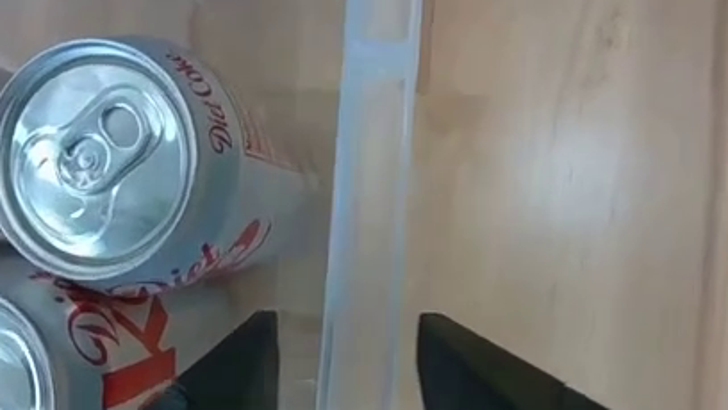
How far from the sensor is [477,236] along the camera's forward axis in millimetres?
234

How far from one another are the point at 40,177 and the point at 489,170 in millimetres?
163

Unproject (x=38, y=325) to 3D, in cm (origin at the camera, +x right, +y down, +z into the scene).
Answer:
(-7.8, 2.9, 12.8)

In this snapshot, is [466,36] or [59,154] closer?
[59,154]

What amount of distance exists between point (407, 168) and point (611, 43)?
0.089 metres

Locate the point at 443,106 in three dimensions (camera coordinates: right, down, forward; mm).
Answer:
(31, -39, 238)

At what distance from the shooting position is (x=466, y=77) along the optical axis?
0.780 ft

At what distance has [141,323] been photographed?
0.520 feet

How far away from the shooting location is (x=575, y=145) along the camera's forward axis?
0.765 ft

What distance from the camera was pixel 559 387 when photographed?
0.252 feet

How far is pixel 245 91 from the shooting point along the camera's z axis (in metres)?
0.245

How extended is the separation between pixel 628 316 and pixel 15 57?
286 millimetres

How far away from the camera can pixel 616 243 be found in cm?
23.0

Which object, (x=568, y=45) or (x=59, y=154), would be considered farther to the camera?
(x=568, y=45)

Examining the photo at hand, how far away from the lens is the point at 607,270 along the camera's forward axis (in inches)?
9.05

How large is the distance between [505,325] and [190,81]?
15.7 centimetres

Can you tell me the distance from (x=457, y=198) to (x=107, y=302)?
5.50 inches

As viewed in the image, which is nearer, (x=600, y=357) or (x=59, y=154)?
(x=59, y=154)

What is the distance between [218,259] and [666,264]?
169 millimetres

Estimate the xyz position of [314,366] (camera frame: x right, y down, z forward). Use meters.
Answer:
(-0.021, 0.067, 0.236)

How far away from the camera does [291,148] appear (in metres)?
0.242
